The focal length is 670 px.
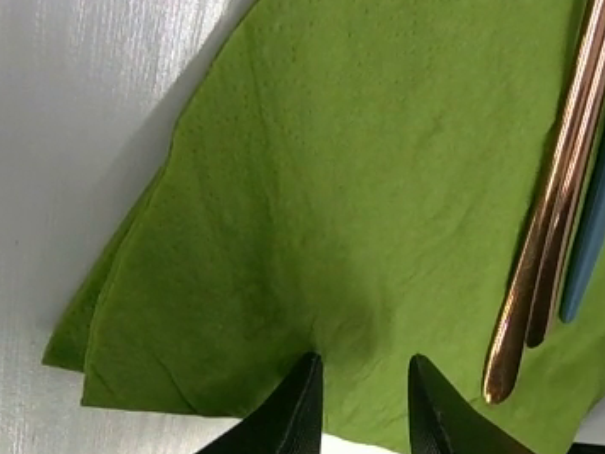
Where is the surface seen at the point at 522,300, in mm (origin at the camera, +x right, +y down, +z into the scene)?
(59, 19, 172)

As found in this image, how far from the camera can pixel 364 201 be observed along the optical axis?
0.13 metres

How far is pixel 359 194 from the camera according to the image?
13.1 cm

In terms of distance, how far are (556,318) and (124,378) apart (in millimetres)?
128

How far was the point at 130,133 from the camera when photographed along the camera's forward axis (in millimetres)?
107

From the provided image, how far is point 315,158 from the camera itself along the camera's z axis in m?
0.12

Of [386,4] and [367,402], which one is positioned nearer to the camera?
[386,4]

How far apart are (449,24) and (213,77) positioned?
1.81 inches

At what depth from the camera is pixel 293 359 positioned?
14.2cm

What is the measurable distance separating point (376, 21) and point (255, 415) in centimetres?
6.9

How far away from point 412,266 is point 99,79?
0.252 feet

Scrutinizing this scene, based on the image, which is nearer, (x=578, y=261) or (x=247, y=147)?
(x=247, y=147)

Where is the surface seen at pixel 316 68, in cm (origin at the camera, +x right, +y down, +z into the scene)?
(0.3, -2.6, 11.5)

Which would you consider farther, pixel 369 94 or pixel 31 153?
pixel 369 94

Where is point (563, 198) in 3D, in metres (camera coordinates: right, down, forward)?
(0.064, -0.007, 0.160)

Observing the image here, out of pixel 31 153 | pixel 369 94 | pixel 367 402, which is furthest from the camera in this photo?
pixel 367 402

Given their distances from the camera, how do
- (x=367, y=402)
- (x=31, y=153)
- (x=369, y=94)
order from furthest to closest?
1. (x=367, y=402)
2. (x=369, y=94)
3. (x=31, y=153)

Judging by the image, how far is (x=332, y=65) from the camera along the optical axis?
11.6 centimetres

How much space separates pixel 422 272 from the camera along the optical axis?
15.1 centimetres

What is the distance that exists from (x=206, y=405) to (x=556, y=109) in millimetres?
100

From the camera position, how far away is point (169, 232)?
11.3 centimetres

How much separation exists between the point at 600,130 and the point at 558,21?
0.123 ft

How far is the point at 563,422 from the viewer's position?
8.72 inches
